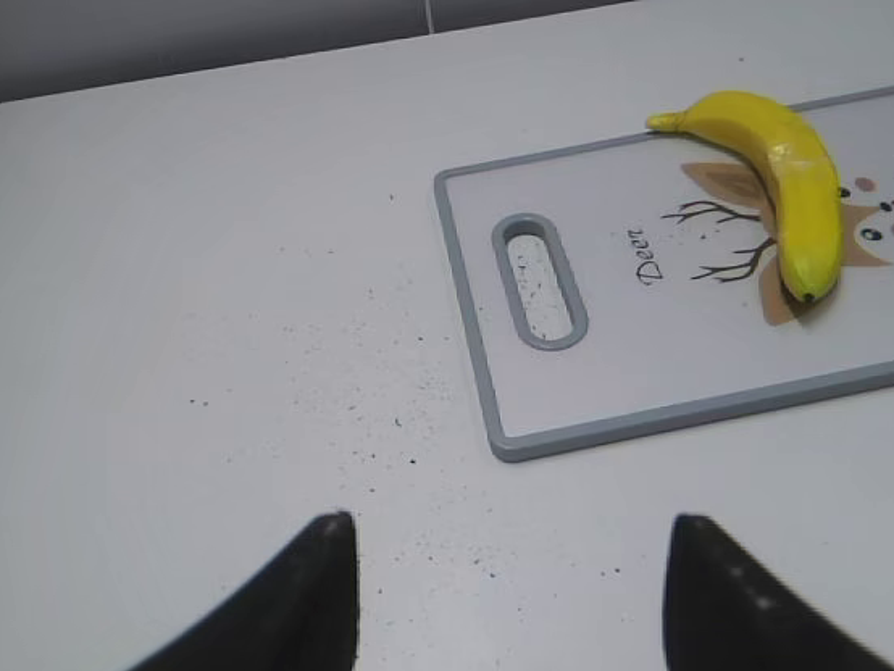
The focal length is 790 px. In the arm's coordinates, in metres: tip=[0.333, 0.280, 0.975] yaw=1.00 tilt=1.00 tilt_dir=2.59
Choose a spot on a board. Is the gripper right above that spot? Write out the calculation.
Board: pixel (646, 347)
Going straight down, the gripper lands: below the image
Error right in the image: about 0.069 m
Error up in the image: about 0.211 m
Image right, in the arm's axes = (cos(yaw), sin(yaw)) = (cos(1.00), sin(1.00)) = (0.540, 0.841)
Image up, in the arm's axes = (-sin(yaw), cos(yaw)) = (-0.841, 0.540)
Move = error right * image right + error up * image up = 0.069 * (0.540, 0.841) + 0.211 * (-0.841, 0.540) = (-0.140, 0.172) m
Goal = tip + move = (0.333, 0.280) + (-0.140, 0.172) = (0.193, 0.452) m
Distance to move = sqrt((-0.140)^2 + 0.172^2) = 0.222 m
Lined up (within 0.02 m)? 0.222 >= 0.02, so no
